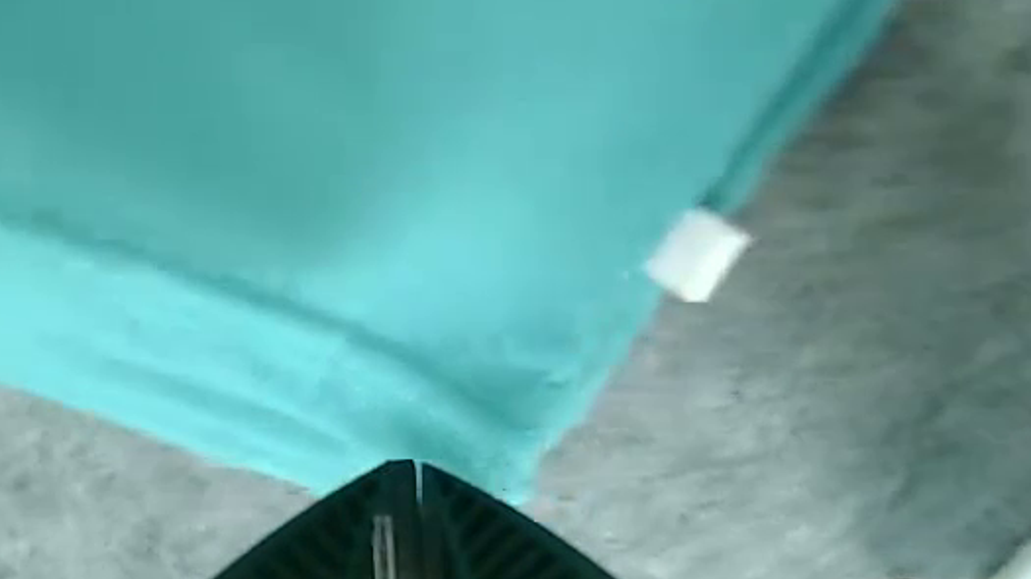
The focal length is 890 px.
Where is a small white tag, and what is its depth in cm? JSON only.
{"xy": [700, 250], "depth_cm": 16.5}
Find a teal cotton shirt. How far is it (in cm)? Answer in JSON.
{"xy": [332, 116], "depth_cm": 14.9}
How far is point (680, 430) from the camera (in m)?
0.18
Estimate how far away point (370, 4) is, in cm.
14.1
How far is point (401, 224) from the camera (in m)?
0.16
